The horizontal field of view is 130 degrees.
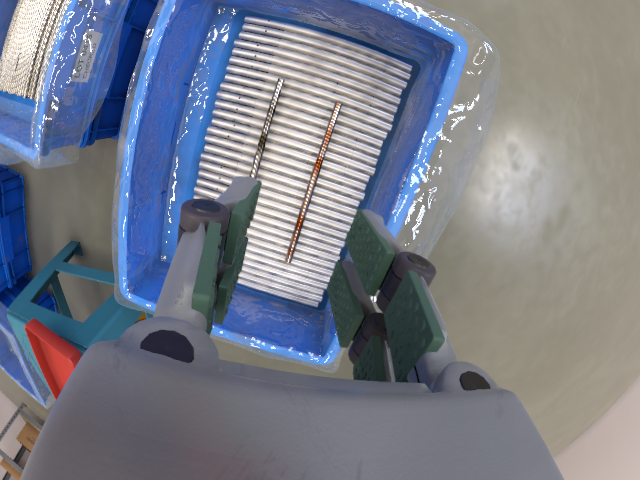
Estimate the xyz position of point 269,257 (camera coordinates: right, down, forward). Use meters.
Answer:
(-0.067, 0.023, 0.368)

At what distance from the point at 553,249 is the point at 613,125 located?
0.355 meters

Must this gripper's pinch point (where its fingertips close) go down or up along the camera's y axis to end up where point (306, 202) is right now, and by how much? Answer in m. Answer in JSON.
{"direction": "up", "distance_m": 0.051}

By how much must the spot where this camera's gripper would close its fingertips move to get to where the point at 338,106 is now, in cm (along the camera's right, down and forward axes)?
(3.1, -15.4, 15.8)

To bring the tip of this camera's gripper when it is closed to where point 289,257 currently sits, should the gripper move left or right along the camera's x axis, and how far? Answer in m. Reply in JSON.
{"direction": "left", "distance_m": 0.028}

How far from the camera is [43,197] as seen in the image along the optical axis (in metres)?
0.450

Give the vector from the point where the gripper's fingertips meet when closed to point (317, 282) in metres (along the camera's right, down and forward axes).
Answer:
(0.007, 0.051, 0.254)

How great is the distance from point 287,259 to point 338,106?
7.70 inches

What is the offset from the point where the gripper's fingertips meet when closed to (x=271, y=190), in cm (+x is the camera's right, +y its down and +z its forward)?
(-4.8, -6.7, 20.8)

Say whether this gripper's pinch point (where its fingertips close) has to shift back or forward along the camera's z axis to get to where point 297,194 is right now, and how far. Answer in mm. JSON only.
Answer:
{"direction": "forward", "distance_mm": 206}

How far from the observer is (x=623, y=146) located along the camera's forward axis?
38.0 cm

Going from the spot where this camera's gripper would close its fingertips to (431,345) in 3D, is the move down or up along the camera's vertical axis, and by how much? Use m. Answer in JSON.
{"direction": "down", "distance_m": 0.018}

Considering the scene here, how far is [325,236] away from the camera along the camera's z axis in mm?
357

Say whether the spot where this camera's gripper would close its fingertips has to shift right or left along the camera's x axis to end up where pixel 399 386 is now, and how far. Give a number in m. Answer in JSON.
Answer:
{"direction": "right", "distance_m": 0.025}

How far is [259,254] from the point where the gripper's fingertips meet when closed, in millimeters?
249

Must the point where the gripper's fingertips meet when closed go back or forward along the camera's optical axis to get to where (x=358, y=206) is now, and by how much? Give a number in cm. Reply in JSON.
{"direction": "forward", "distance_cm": 22.2}

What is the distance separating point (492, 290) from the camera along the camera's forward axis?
52.6 centimetres

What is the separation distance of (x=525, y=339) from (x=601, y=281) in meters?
0.311

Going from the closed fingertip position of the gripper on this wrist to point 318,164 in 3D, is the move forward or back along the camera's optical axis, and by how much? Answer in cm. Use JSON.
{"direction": "forward", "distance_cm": 18.4}

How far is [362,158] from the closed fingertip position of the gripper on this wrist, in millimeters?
222
